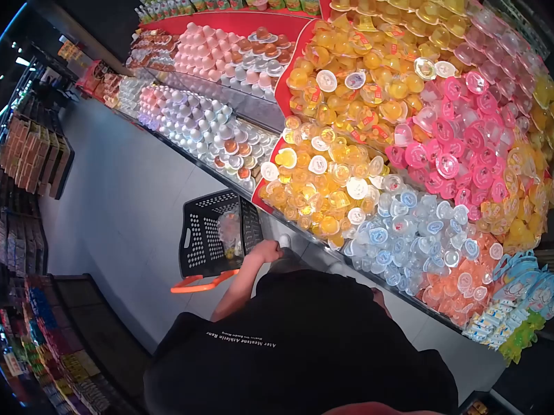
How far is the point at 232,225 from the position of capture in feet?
4.68

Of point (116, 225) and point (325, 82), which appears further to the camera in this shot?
point (116, 225)

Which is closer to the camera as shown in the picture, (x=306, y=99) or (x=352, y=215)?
(x=306, y=99)

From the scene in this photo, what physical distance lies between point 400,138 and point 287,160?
30.4cm

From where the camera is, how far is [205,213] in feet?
4.63

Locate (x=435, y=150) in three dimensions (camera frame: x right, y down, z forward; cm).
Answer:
(35.8, -12.8, 36.6)

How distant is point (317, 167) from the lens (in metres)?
0.53

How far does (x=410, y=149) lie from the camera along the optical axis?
1.256 ft

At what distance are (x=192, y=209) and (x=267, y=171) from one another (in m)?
0.82

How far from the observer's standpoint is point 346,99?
16.94 inches

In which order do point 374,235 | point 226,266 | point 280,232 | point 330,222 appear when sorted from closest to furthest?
1. point 374,235
2. point 330,222
3. point 226,266
4. point 280,232

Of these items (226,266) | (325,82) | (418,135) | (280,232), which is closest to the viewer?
(418,135)

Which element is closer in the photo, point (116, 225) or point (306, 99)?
point (306, 99)

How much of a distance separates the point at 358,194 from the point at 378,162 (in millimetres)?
99

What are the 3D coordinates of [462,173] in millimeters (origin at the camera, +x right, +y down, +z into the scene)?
(447, -82, 360)

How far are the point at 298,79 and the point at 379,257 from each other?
20.13 inches

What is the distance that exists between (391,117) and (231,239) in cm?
130.5

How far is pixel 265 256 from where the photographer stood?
0.59 m

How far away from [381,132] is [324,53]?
22.7 cm

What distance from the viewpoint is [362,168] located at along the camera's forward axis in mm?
487

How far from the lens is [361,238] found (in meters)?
0.55

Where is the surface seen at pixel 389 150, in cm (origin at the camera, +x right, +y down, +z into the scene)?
(26.4, -13.5, 43.6)

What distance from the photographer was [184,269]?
102.5 centimetres
